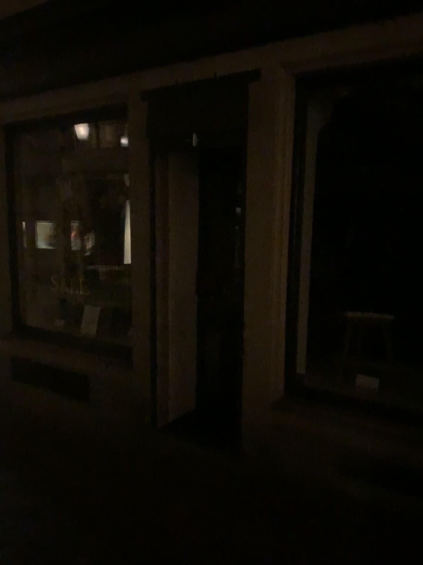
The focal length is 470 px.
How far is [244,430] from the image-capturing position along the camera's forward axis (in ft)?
10.3

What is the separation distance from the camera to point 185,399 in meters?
3.98

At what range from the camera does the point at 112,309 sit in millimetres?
4621

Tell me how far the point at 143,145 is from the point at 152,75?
48cm

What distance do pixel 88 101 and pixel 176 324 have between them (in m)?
1.87

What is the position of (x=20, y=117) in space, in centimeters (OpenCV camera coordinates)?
(-169, -141, 414)

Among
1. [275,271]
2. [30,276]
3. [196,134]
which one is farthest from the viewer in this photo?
[30,276]

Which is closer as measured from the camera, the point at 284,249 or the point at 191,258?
the point at 284,249

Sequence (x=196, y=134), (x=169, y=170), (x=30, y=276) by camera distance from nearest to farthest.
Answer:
(x=196, y=134) → (x=169, y=170) → (x=30, y=276)

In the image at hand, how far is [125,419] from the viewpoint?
3.78 m

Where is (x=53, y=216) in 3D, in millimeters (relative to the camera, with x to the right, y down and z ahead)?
(-1562, -593, 4645)

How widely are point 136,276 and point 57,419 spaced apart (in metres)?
1.54

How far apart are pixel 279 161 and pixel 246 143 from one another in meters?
0.25

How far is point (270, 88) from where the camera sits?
2781 millimetres

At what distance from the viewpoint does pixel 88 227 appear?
4.68 meters

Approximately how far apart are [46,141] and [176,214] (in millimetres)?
1666

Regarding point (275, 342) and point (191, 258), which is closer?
point (275, 342)

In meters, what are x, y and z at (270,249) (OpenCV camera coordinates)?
(0.38, -0.17, 2.92)

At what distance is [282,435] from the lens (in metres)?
2.97

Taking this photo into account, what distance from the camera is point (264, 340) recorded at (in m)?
3.03

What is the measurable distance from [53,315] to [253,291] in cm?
258

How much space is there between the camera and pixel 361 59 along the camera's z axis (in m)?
2.50
